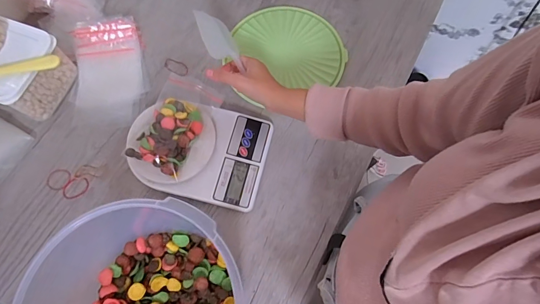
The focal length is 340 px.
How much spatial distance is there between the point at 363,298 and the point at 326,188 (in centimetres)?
23.5

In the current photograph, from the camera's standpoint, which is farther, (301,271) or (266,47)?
(266,47)

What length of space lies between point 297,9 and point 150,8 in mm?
280

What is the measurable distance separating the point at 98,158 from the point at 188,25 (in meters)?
0.285

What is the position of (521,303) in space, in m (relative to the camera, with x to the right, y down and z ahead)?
(0.139, 0.084, 0.188)

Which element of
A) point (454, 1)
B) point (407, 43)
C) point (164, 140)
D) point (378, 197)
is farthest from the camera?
point (454, 1)

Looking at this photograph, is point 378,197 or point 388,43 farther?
point 388,43

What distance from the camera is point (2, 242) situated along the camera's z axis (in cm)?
51.3

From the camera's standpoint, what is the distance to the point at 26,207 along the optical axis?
52.8 cm

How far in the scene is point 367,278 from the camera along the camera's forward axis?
336 mm

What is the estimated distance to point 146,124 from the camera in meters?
0.506

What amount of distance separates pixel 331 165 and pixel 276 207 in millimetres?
112

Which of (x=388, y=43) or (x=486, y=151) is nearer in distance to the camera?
(x=486, y=151)

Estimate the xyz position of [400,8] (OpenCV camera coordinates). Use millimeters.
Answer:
(250, -274, 650)

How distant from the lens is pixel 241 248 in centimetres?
50.2

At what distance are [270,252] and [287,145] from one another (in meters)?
0.168

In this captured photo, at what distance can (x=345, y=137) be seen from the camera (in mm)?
448

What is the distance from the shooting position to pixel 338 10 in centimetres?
64.0

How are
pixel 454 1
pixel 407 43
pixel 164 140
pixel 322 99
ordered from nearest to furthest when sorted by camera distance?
pixel 322 99 → pixel 164 140 → pixel 407 43 → pixel 454 1

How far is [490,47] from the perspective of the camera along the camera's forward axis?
1.085 m

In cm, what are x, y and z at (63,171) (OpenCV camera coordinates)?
(-33.3, 3.1, 54.7)

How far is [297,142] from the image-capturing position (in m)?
0.554

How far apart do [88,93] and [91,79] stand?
2.7 centimetres
